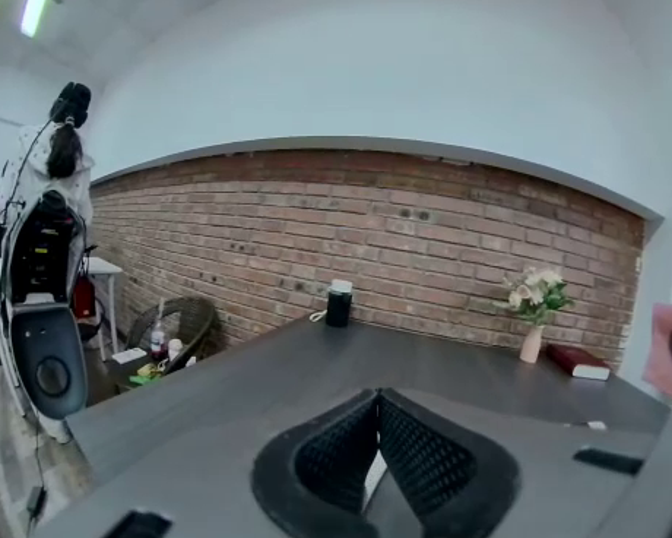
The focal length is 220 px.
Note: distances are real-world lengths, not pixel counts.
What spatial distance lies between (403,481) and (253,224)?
3.553 ft

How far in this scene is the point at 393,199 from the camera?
0.802 meters

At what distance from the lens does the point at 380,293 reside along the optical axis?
0.821 meters

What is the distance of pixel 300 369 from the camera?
0.441 metres

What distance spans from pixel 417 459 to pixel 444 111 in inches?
34.62

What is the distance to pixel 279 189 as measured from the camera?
3.195 ft

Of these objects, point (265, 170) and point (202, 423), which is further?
point (265, 170)

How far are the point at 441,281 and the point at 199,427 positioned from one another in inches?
30.83

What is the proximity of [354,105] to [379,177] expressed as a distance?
0.940 feet

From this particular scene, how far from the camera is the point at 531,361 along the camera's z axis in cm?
51.6

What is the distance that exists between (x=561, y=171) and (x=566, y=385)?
2.268 ft

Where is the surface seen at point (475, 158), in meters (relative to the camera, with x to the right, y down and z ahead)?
(0.472, -0.397, 0.626)

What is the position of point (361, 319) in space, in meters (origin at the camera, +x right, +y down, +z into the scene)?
(0.098, 0.199, 0.846)

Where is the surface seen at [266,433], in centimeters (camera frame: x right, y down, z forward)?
(-10.1, 21.7, 25.2)

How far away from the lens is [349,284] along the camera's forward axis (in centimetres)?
76.8

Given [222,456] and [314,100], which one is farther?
[314,100]

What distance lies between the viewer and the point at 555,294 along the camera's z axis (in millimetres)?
465

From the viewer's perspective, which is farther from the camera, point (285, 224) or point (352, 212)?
point (285, 224)

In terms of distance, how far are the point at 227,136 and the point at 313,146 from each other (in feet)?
1.419

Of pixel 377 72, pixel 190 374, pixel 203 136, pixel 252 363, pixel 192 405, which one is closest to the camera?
pixel 192 405

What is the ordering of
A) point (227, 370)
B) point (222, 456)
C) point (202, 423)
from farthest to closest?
point (227, 370)
point (202, 423)
point (222, 456)

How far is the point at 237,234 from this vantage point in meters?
1.056

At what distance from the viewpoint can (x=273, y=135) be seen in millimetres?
821
